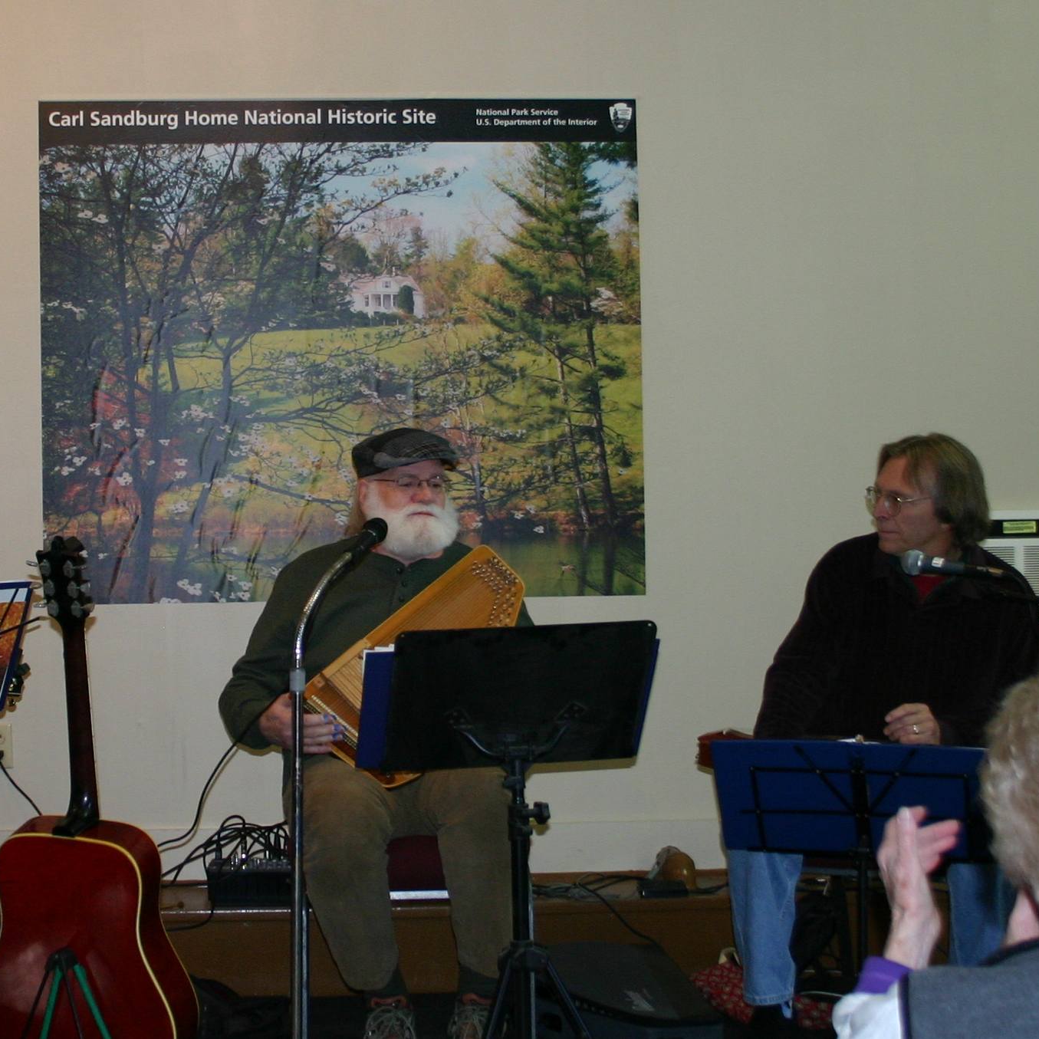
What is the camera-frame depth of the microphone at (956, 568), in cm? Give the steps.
Edges: (900, 566), (1003, 570)
Physical size across the view ≈ 20.4 cm
Size in pixels = √((1003 − 900)² + (570 − 566)²) = 103 px
Focal length ≈ 1330 px
Distance = focal length × physical size ÷ size in pixels = 1330 × 20.4 ÷ 103 = 263.4 cm
